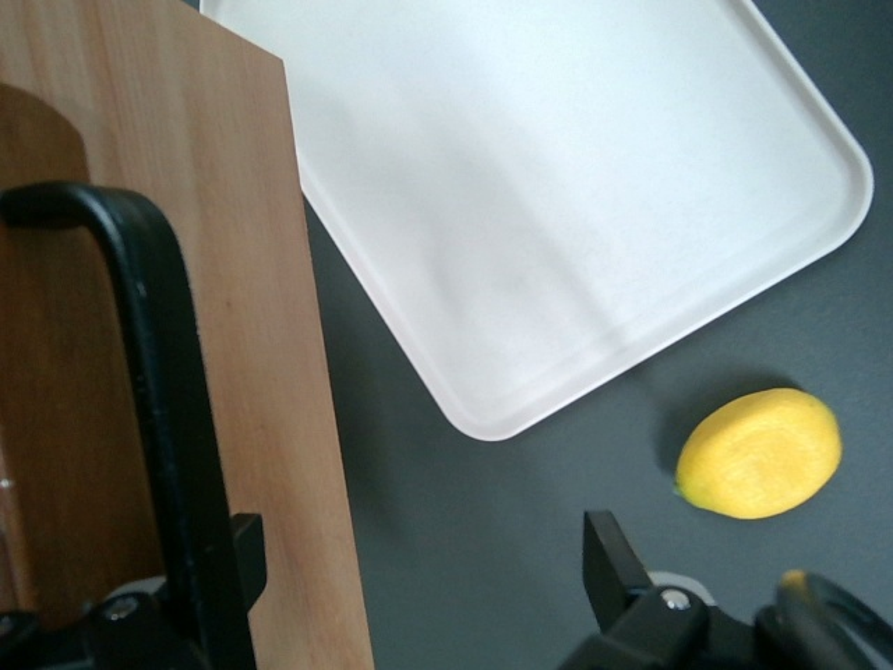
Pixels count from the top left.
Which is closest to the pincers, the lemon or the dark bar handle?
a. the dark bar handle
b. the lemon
a
